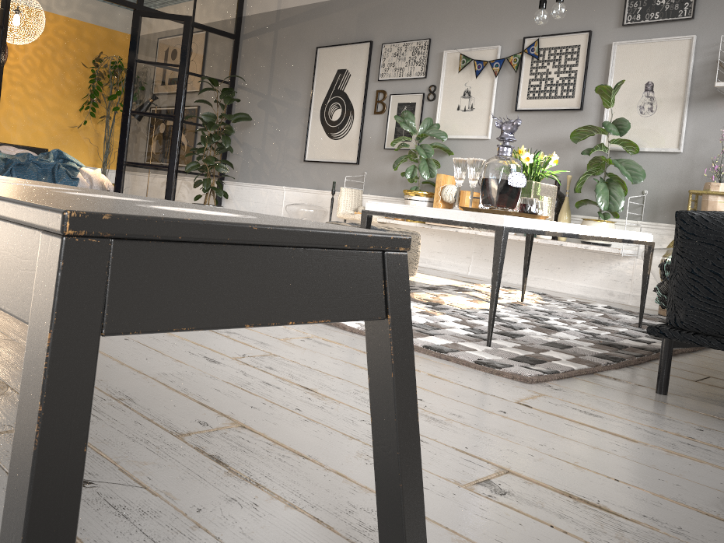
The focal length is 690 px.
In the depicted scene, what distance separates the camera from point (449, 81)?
602 centimetres

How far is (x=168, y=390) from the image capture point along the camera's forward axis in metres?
1.64

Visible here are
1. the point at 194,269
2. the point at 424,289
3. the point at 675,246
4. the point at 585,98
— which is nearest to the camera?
the point at 194,269

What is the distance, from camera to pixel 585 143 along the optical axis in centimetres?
518

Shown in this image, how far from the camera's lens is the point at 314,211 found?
22.2 feet

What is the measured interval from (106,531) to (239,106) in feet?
25.2

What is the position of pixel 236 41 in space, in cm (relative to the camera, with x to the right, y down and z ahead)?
(-154, -280, 817)

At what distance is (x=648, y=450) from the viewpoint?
165cm

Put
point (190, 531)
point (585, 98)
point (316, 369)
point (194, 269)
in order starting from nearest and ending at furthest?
point (194, 269) < point (190, 531) < point (316, 369) < point (585, 98)

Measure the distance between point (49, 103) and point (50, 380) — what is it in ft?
32.8

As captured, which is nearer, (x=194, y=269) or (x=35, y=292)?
(x=35, y=292)

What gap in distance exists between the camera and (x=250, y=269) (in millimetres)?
609

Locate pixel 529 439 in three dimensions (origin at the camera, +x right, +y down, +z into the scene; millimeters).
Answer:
(380, 379, 1603)

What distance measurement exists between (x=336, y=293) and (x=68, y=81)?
9985 mm

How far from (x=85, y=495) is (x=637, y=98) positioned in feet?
15.7

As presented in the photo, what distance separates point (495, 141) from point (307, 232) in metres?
5.32

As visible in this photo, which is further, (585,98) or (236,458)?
(585,98)

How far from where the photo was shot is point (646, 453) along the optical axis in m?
1.62

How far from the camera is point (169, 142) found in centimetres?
736

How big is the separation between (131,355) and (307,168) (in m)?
5.58

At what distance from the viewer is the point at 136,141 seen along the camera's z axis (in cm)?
735

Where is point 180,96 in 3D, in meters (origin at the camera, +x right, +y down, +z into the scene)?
(-1.97, -1.89, 7.30)
